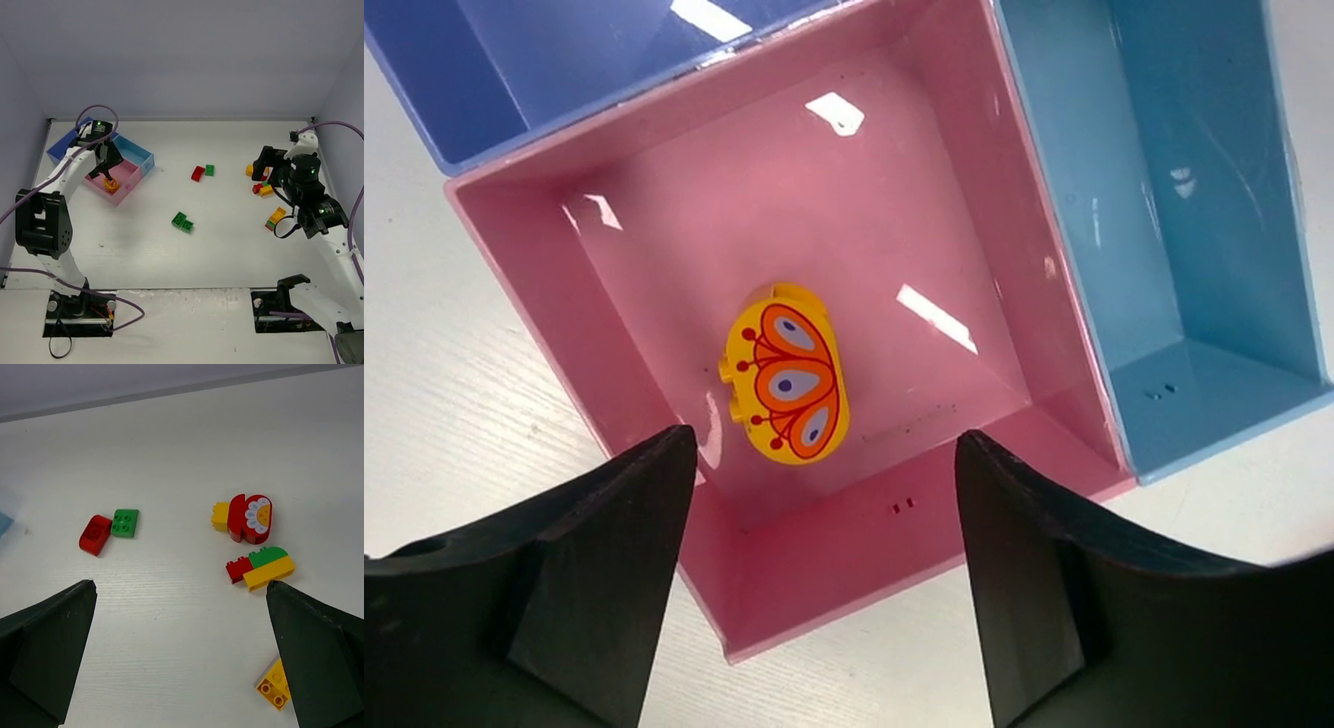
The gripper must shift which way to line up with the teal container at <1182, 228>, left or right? right
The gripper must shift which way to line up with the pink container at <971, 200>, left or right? right
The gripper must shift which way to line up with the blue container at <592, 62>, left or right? left
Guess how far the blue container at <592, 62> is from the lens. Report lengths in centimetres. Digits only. 20.5
